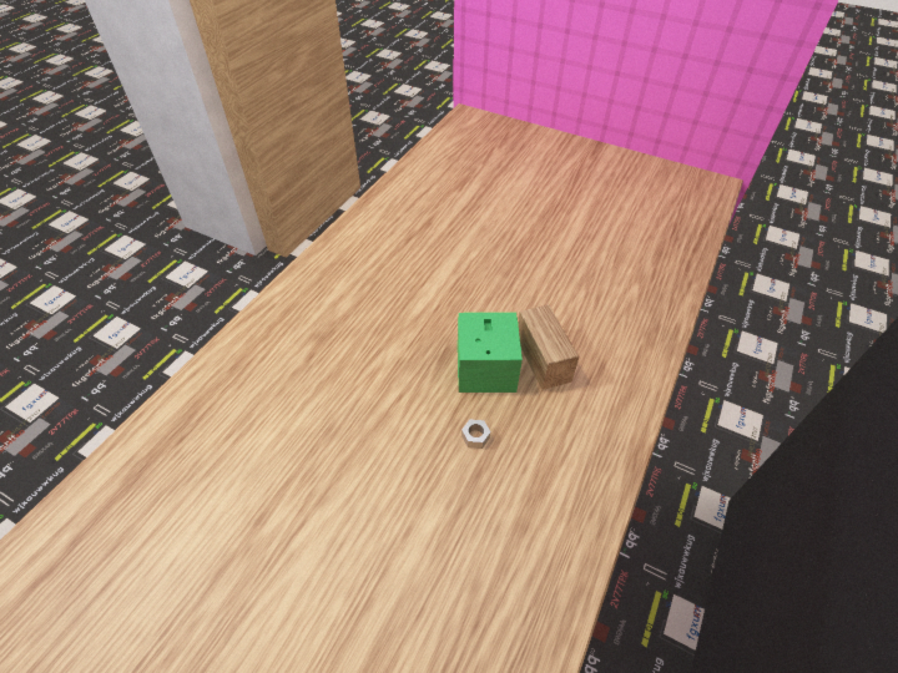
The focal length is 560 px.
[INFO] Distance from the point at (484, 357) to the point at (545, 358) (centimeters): 6.7
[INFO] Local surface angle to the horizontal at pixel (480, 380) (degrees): 90
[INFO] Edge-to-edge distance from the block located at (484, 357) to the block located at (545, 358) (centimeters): 0.9
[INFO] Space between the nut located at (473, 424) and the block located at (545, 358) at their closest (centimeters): 8.2
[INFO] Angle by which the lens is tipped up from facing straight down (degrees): 40
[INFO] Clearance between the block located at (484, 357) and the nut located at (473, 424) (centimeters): 4.3
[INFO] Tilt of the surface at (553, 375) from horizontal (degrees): 90
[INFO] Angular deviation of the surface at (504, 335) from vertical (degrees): 90
